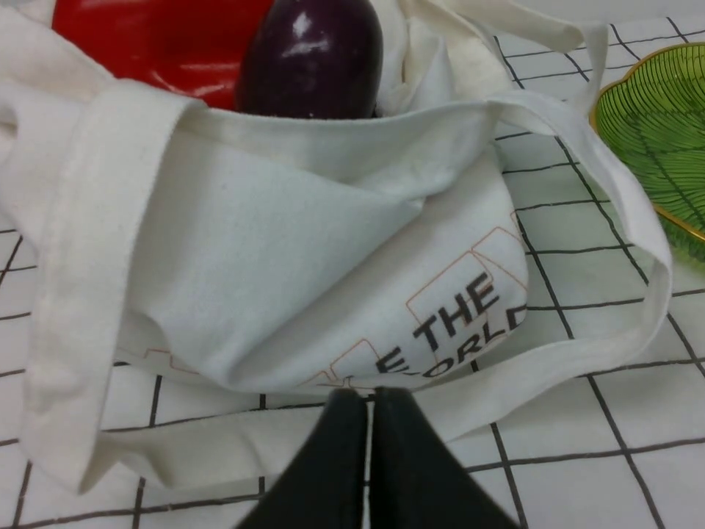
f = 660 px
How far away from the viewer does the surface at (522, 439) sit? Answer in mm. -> Roughly 265 mm.
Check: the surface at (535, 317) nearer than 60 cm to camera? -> Yes.
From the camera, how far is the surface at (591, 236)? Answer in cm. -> Roughly 35.7 cm.
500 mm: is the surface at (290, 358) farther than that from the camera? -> No.
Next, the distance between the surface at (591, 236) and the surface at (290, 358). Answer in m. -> Roughly 0.212 m.
